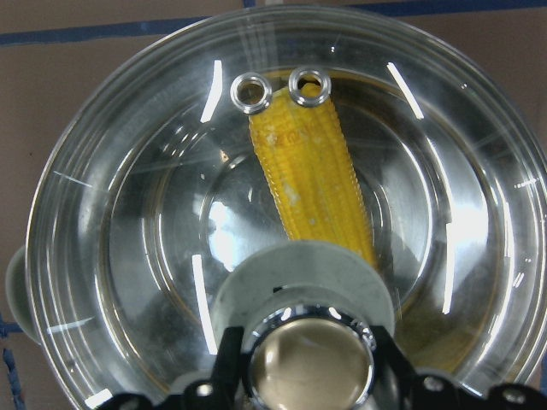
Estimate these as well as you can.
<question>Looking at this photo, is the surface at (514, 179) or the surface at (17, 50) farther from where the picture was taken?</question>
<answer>The surface at (17, 50).</answer>
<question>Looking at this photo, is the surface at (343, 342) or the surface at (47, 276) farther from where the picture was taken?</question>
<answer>The surface at (47, 276).</answer>
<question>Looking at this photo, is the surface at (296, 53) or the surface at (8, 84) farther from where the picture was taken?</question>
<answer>The surface at (8, 84).</answer>
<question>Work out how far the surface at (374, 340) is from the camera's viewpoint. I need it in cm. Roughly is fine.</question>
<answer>About 14 cm.</answer>
